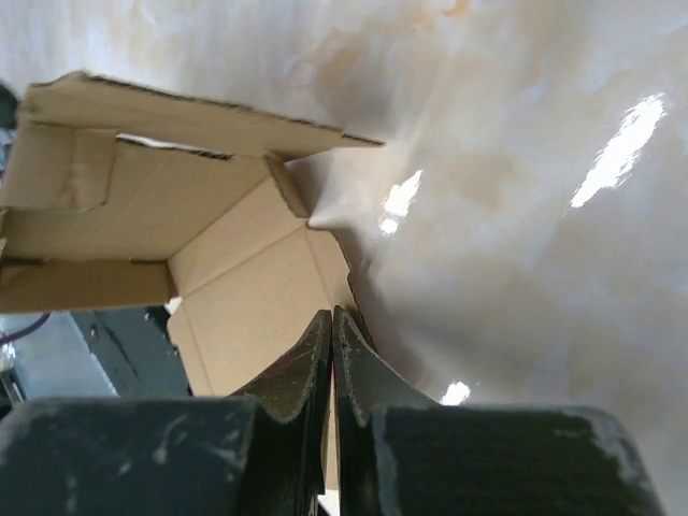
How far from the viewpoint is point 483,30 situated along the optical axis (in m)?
0.104

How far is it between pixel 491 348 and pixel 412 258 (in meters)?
0.036

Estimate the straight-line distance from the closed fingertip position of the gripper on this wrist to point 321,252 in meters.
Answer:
0.025

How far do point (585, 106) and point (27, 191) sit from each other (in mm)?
132

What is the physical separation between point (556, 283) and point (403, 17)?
84mm

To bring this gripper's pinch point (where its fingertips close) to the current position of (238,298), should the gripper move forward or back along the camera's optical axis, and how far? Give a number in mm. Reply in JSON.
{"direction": "forward", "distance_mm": 49}

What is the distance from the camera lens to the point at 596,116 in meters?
0.092

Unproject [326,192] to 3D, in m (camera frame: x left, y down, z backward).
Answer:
(0.006, -0.025, -0.152)

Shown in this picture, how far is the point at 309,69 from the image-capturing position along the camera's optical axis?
0.145 m

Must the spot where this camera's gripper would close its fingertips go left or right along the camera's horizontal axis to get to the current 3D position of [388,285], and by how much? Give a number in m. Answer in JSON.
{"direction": "right", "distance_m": 0.019}

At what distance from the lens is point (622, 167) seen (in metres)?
0.091

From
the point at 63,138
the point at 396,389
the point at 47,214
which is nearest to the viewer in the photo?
the point at 396,389

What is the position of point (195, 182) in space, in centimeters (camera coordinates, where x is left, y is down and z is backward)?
(5.4, -2.9, -15.2)

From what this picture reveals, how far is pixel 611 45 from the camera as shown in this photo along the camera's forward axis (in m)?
0.088

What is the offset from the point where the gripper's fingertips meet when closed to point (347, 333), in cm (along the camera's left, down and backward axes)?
(-0.5, 0.0, 3.3)

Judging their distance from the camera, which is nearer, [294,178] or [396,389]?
[396,389]

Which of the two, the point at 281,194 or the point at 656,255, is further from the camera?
the point at 281,194

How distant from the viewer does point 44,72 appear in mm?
325

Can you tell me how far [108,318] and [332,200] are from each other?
0.883ft

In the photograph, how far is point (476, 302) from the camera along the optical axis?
12.2cm

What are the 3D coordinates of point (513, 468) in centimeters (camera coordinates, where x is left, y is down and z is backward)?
(-1.3, 1.5, -3.1)

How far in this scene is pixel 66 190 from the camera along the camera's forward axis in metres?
0.104

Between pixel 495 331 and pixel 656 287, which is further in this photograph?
pixel 495 331

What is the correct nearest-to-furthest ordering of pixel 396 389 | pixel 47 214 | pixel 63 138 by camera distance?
pixel 396 389, pixel 63 138, pixel 47 214

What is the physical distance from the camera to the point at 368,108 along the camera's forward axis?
0.132 meters

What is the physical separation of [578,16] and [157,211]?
15.2 centimetres
